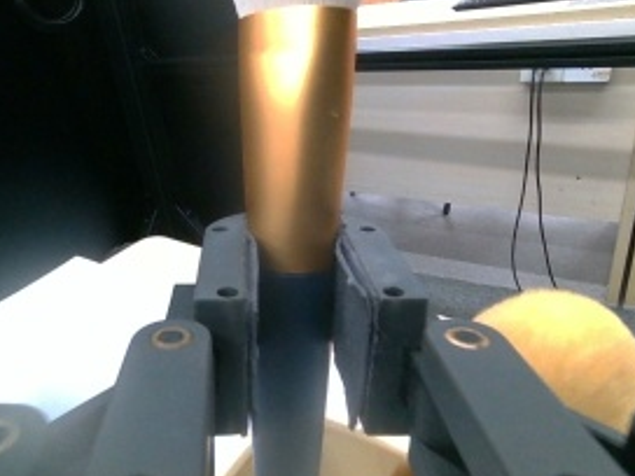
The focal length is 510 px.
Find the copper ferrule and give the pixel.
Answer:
[295,124]

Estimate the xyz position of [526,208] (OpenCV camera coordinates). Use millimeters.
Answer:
(529, -76, 1385)

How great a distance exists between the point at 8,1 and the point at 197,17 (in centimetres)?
47.5

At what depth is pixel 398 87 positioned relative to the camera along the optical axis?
4.555 ft

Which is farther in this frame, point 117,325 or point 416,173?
point 416,173

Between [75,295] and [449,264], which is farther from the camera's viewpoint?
[449,264]

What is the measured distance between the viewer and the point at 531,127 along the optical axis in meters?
1.274

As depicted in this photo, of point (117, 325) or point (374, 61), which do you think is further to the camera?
point (374, 61)

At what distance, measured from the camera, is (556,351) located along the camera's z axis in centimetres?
11.7

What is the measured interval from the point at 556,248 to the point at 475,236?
0.898ft

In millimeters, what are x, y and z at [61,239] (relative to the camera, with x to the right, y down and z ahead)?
(-745, 4, 1395)

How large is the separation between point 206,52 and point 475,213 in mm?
1069

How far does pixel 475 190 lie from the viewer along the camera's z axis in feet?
4.686

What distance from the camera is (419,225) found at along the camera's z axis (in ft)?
5.995

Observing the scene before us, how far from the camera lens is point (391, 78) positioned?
1385 mm

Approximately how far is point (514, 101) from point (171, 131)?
0.898 m

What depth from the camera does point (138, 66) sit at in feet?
4.447

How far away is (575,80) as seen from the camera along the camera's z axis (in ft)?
3.901
